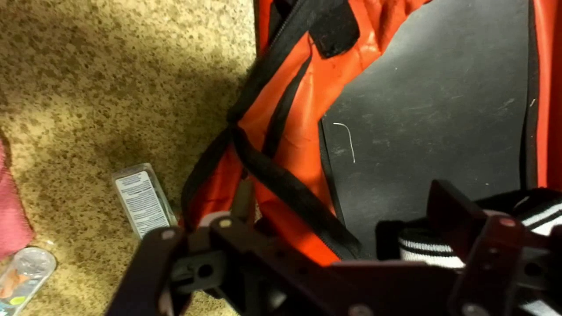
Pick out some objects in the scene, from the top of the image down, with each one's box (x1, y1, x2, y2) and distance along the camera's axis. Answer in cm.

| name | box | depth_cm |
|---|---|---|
| orange bag | [182, 0, 562, 265] | 23.1 |
| pink cloth | [0, 141, 34, 260] | 29.6 |
| clear plastic bottle | [112, 163, 177, 239] | 29.6 |
| clear plastic bottle | [0, 247, 56, 316] | 29.7 |

